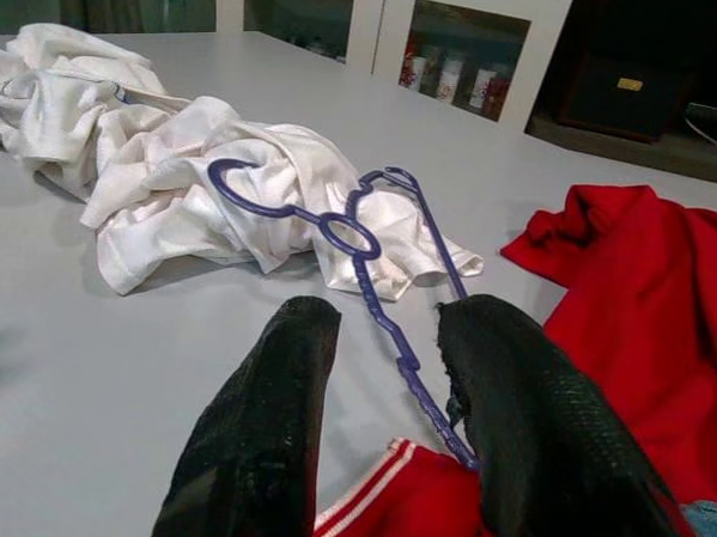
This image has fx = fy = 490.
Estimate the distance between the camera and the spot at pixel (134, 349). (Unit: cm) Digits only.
25
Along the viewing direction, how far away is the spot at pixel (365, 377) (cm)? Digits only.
27
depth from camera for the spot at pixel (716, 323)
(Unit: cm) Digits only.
30
